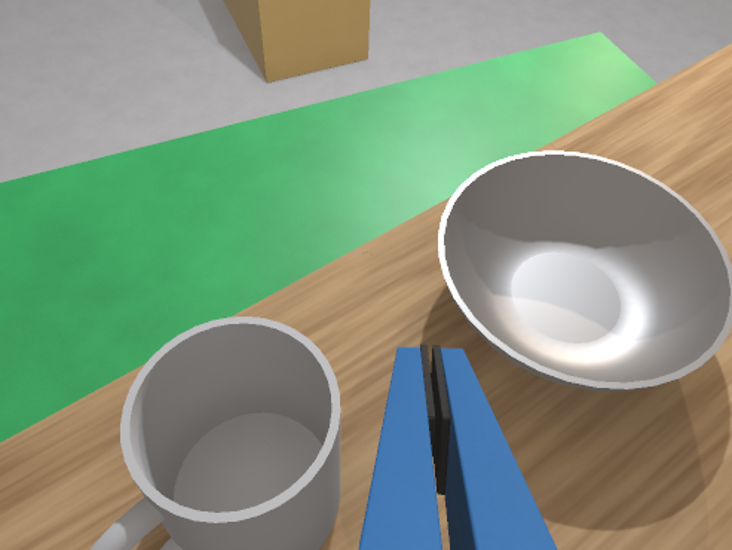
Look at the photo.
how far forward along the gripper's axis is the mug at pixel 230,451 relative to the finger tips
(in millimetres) 139
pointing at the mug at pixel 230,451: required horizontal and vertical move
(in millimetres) left 75 / down 124
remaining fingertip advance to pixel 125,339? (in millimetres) 190
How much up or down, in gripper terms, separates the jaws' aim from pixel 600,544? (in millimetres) down 151
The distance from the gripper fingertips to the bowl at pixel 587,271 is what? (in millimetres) 266
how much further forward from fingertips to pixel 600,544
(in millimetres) 116
